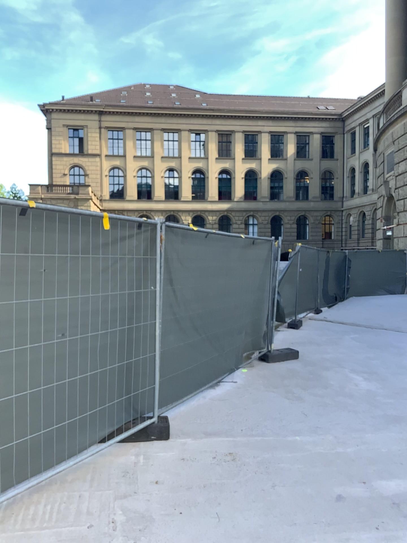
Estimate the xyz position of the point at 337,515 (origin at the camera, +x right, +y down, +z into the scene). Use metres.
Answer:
(0.87, 1.61, 2.93)

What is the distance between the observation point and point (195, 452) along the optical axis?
382 cm

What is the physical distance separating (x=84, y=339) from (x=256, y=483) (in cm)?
175

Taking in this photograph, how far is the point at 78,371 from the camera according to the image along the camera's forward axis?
3.76 m

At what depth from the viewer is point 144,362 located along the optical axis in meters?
4.46

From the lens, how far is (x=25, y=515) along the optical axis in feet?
9.25

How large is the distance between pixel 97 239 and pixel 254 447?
2222 millimetres

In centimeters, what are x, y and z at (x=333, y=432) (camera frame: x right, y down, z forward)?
(123, 158, 430)

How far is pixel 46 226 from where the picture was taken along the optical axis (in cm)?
315

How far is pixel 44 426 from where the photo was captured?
3.38 metres

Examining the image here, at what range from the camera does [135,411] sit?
171 inches

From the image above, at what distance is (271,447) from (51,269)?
7.85 ft

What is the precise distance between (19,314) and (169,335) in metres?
1.90

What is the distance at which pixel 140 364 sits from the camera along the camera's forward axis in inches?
174

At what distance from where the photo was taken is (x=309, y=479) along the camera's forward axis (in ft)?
11.2

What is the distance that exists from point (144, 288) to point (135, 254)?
0.41 m

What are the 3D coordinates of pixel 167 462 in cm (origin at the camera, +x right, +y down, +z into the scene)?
(-28, 156, 360)
